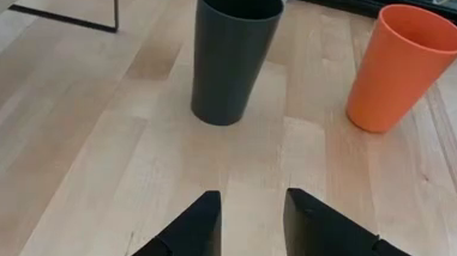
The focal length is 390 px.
**Question:** Which horizontal direction does the black cup @ x=234, y=48 take toward the red-orange cup @ x=391, y=81 in this image, right or left?
**Answer:** right

**Question:** Is the measured width of the red-orange cup @ x=391, y=81 above 12 cm? Answer yes or no.
**Answer:** No

